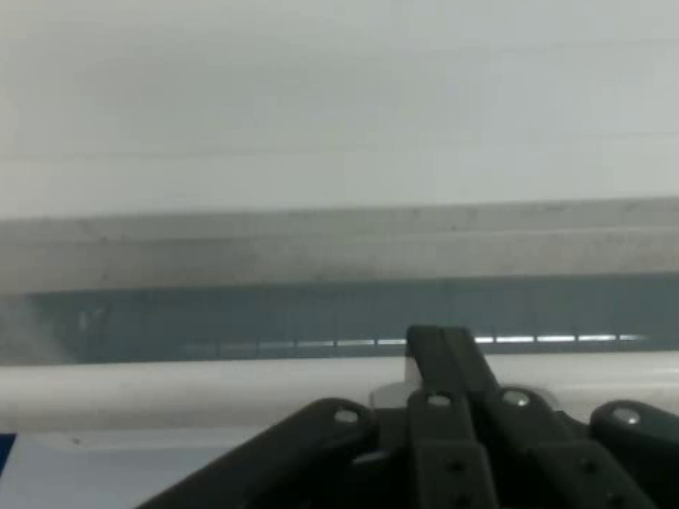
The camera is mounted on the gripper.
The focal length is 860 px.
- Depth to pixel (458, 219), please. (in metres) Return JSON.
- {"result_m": 0.265}
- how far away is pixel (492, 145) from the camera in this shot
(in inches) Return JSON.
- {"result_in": 10.4}
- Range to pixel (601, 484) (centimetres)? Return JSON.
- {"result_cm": 11.0}
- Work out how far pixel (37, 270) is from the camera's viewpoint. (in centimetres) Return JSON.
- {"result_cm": 28.1}
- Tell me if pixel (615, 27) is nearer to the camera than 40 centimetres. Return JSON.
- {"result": true}
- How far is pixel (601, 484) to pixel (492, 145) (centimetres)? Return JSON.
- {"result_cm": 16.7}
